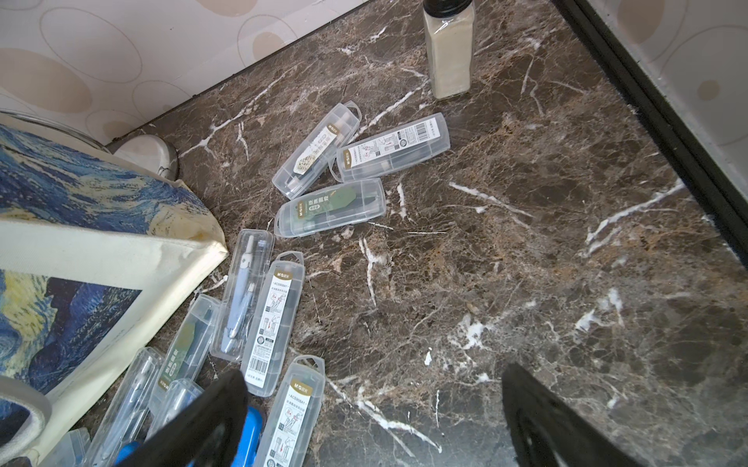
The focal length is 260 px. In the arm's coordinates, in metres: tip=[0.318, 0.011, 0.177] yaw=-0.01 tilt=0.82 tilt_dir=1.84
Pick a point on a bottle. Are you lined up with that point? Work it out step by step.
Bottle: at (449, 52)
Where the gripper would land if lowered straight down: (422, 346)
Gap right in the image ≈ 0.044 m
Gap up in the image ≈ 0.250 m
Image right, in the arm's axes = (cos(yaw), sin(yaw)) = (cos(-0.01), sin(-0.01)) = (1.000, -0.010)
Image up, in the arm's axes = (-sin(yaw), cos(yaw)) = (0.010, 1.000)
Move = gap right × image right + gap up × image up = 0.044 × (1.000, -0.010) + 0.250 × (0.010, 1.000) = (0.046, 0.250) m
Target = tip + move = (0.318, 0.011) + (0.046, 0.250) = (0.364, 0.261) m
Length of the move = √(0.046² + 0.250²) = 0.254 m
Lined up (within 0.02 m)? 0.254 ≥ 0.02, so no
